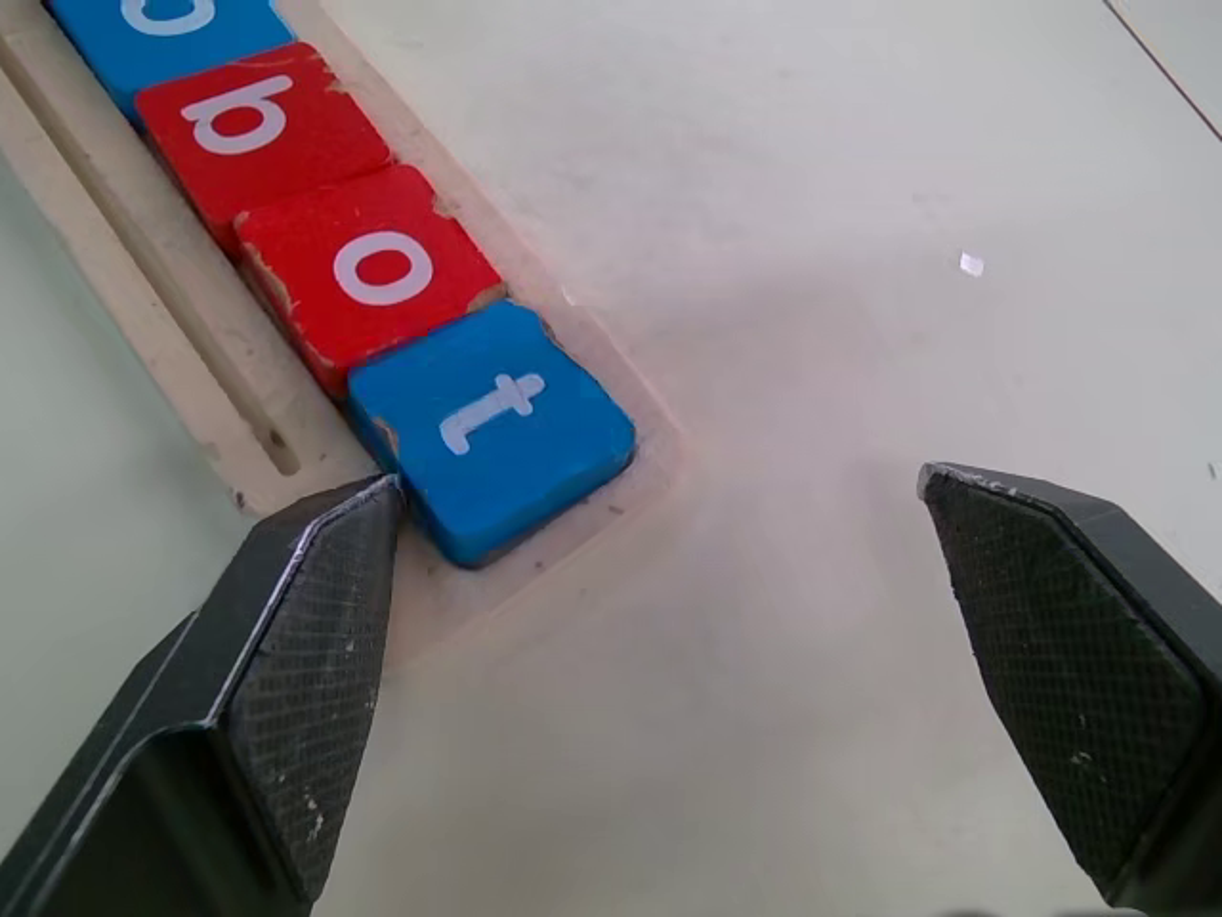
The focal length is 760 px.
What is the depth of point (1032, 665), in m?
0.077
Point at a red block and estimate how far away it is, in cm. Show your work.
Location: (264, 128)
Endpoints: (181, 179), (339, 83)
Apparent size = sqrt((339 - 181)^2 + (179 - 83)^2) = 185 px
Physical size: about 3.1 cm
Distance from the camera = focal length * physical size / apparent size = 760 * 3.1 / 185 = 12.7 cm
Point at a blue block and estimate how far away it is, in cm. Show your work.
Location: (503, 430)
Endpoints: (433, 333), (554, 514)
Apparent size = sqrt((554 - 433)^2 + (514 - 333)^2) = 218 px
Physical size: about 3.2 cm
Distance from the camera = focal length * physical size / apparent size = 760 * 3.2 / 218 = 11.2 cm
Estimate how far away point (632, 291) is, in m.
0.136
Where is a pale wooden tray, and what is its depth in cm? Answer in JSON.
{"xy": [270, 430], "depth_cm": 11.0}
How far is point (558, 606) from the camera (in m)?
0.109
